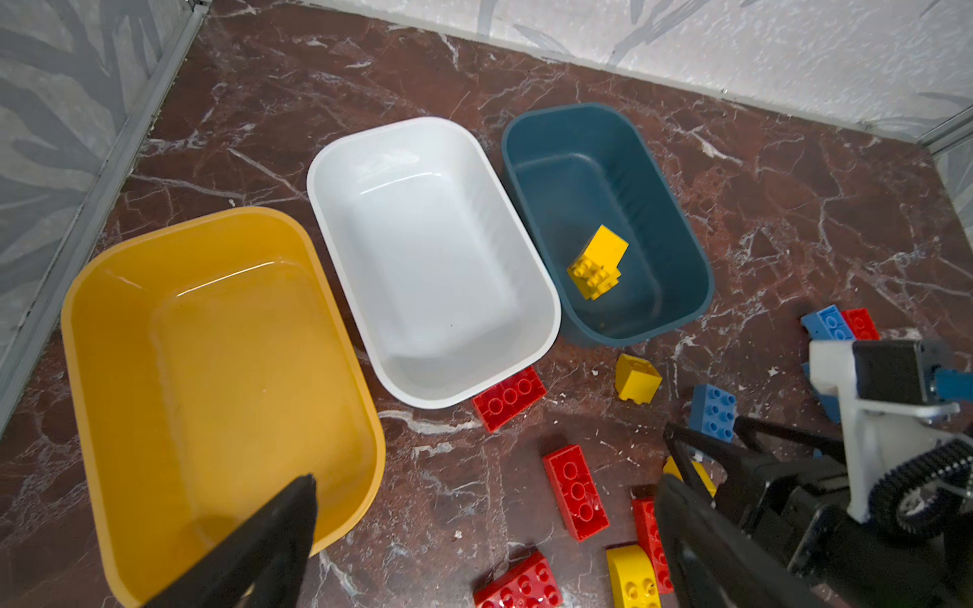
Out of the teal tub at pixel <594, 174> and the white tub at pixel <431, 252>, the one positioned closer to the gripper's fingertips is the white tub.
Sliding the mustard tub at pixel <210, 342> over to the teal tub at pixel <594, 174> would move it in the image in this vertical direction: up.
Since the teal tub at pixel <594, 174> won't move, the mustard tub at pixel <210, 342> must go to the right in the image to meet it.
